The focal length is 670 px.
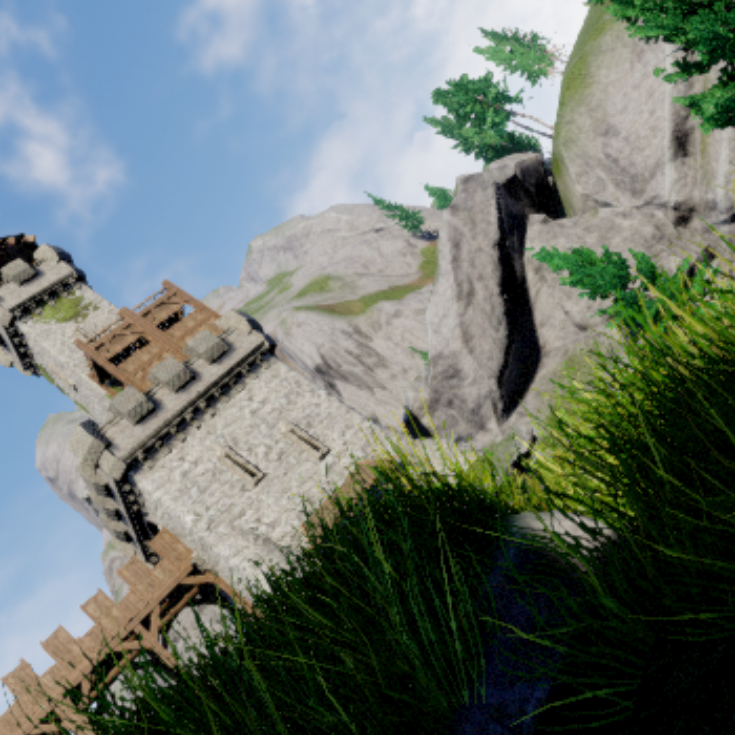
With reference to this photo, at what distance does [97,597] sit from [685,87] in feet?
132

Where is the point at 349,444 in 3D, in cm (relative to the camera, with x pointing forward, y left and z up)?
(3299, 98, -375)

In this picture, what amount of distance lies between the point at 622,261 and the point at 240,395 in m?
19.8

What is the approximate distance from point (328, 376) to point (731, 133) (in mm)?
39808

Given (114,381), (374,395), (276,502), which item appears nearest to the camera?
(276,502)

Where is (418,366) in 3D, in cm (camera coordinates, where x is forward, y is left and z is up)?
(6096, -445, 10)

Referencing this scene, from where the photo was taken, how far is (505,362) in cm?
3989

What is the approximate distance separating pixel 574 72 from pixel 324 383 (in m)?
35.2

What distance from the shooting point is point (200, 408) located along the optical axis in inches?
1321

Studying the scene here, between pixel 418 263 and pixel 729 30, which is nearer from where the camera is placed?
pixel 729 30

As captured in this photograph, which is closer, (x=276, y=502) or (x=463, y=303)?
(x=276, y=502)

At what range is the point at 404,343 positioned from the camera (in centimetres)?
6244

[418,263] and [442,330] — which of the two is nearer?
[442,330]

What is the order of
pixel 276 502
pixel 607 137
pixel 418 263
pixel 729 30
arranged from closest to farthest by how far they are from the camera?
pixel 729 30, pixel 276 502, pixel 607 137, pixel 418 263

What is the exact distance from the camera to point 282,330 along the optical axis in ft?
228

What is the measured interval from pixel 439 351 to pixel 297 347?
95.1 feet

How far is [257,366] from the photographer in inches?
1402

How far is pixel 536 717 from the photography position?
91.4 inches

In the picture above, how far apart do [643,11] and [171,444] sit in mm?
26193

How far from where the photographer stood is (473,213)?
1642 inches

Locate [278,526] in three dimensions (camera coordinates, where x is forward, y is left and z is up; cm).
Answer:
(2991, 407, -706)

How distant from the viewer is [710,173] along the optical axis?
36514mm

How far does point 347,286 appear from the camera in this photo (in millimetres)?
73799
